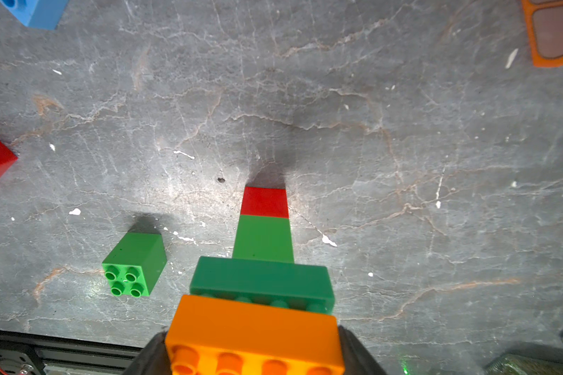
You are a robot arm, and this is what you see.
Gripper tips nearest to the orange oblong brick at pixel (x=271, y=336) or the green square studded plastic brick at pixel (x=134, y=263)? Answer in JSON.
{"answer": "orange oblong brick"}

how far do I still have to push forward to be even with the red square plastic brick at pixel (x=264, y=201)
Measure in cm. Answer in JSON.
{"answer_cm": 8.9}

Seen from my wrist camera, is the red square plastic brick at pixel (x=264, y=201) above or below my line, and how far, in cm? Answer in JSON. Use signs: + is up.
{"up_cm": 1.8}

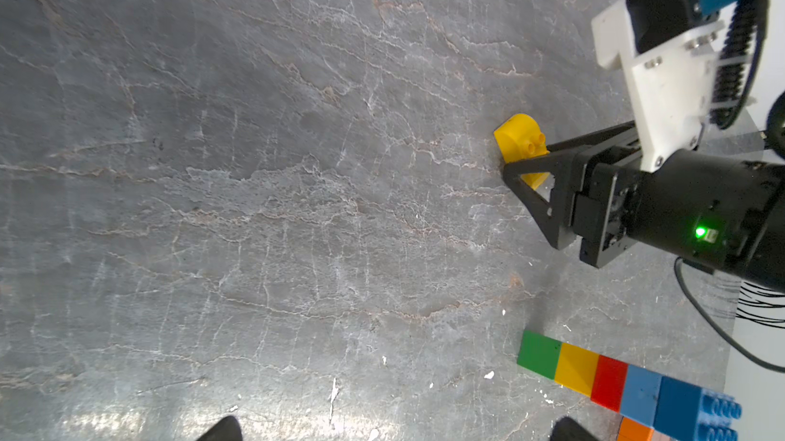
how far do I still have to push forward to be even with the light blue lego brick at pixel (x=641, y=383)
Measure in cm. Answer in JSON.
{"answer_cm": 8.5}

